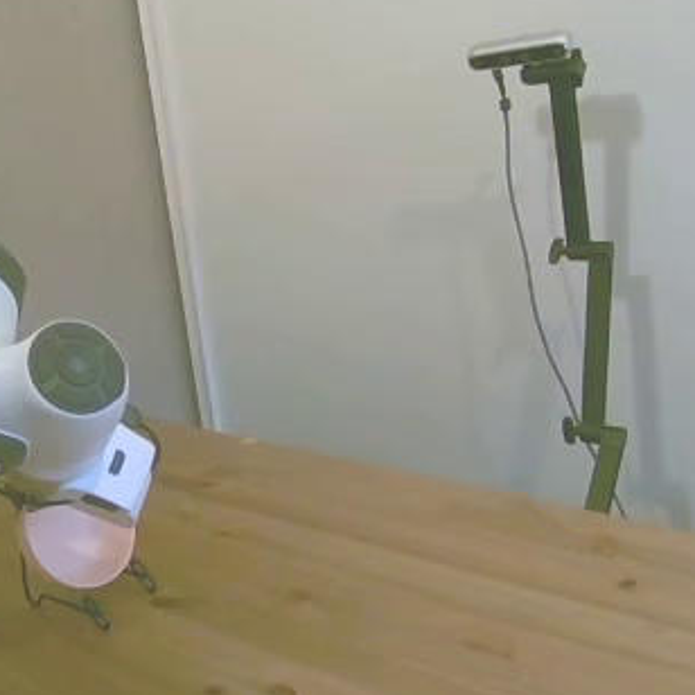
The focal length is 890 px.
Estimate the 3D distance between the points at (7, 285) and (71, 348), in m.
0.094
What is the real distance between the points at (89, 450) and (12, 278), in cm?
14.3
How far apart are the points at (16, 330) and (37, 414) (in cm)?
10.0
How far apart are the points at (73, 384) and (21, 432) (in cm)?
5.3
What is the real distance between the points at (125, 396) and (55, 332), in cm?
6.6
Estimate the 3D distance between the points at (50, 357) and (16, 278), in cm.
10.6
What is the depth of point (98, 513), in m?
0.792
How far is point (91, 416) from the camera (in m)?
0.598
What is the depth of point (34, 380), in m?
0.588
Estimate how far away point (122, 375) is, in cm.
62.3
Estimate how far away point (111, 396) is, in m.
0.609
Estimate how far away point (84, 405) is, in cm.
59.5
